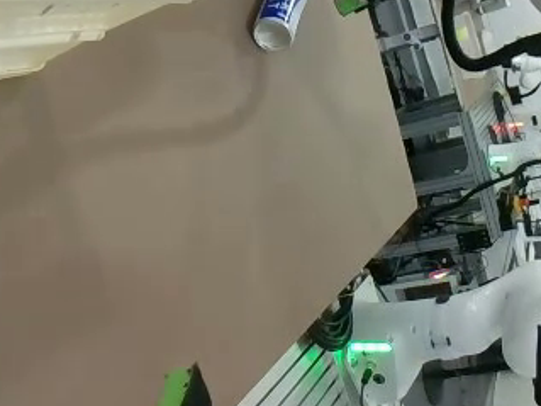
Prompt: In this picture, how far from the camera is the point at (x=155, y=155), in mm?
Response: It's roughly 557 millimetres from the lens.

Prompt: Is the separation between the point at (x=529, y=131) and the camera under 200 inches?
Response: yes

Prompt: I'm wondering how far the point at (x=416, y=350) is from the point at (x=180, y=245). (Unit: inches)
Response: That's roughly 24.7 inches.

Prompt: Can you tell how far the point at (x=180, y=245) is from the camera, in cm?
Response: It's 56.5 centimetres away.

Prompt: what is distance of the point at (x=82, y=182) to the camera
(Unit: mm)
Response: I'd say 475 millimetres.

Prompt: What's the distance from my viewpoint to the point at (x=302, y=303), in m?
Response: About 0.736 metres from the camera.

